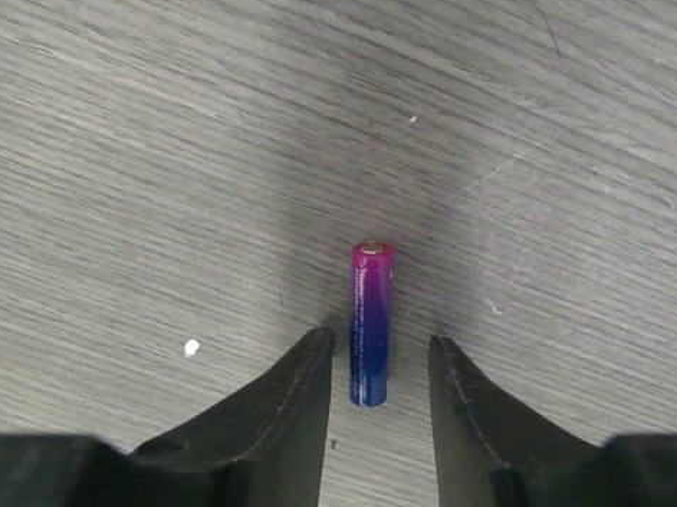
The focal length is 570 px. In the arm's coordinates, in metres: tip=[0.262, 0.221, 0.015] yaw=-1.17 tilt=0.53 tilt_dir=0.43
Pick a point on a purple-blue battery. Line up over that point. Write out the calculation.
Purple-blue battery: pixel (372, 256)
Spot straight below the gripper: (378, 344)
Offset right in the picture ≈ -0.001 m
Offset up in the picture ≈ 0.026 m
Picture right, in the arm's axes = (cos(yaw), sin(yaw)) = (cos(-1.17), sin(-1.17)) = (0.390, -0.921)
Picture up, in the arm's axes = (-sin(yaw), cos(yaw)) = (0.921, 0.390)
Move = offset right × picture right + offset up × picture up = -0.001 × (0.390, -0.921) + 0.026 × (0.921, 0.390) = (0.024, 0.011) m
Target = tip + move = (0.262, 0.221) + (0.024, 0.011) = (0.286, 0.232) m
Distance to move = √(0.024² + 0.011²) = 0.026 m
Lined up already (within 0.02 m)? 0.026 ≥ 0.02, so no
